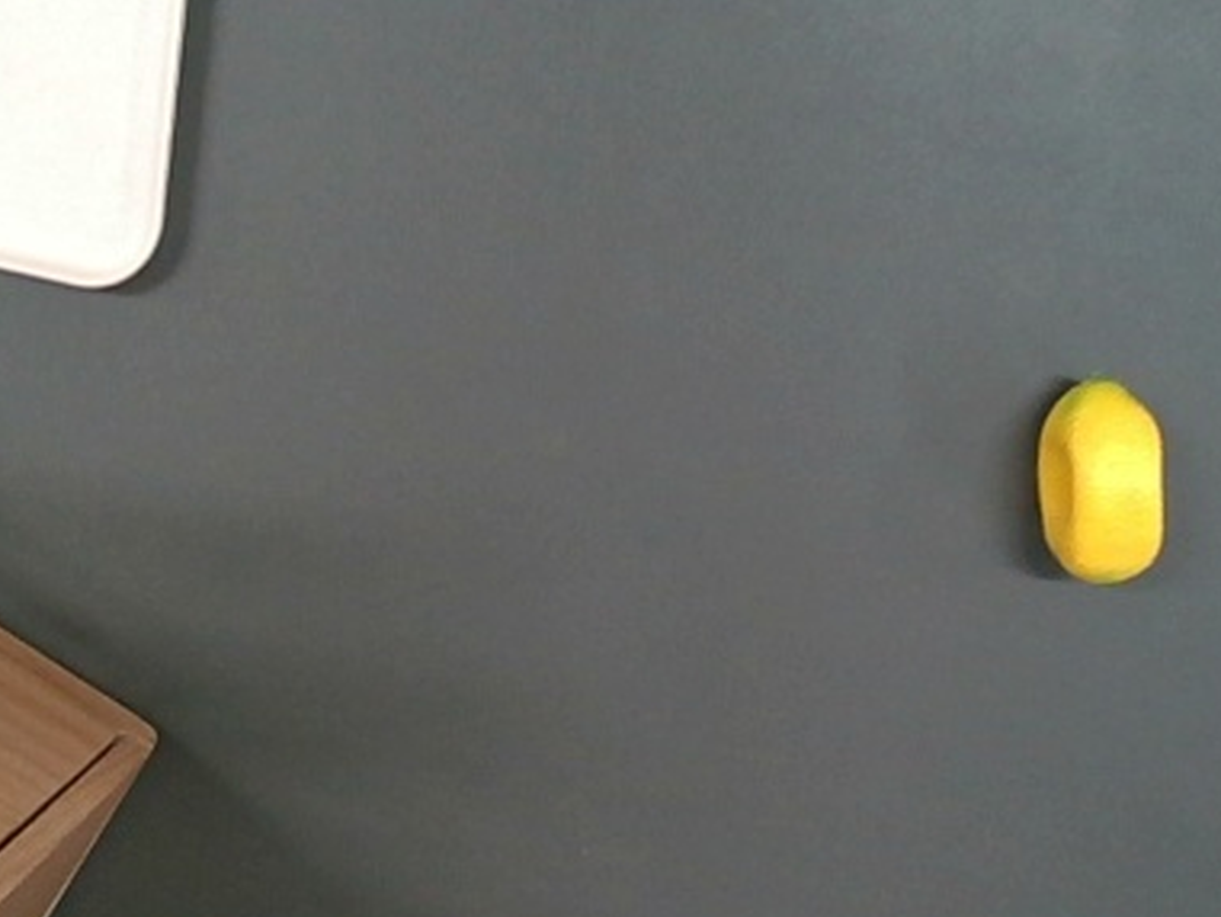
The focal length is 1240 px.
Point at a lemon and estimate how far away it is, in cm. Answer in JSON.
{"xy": [1100, 437], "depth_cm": 49.2}
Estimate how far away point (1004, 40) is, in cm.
48.8
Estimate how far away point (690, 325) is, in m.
0.530
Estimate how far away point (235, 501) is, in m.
0.568
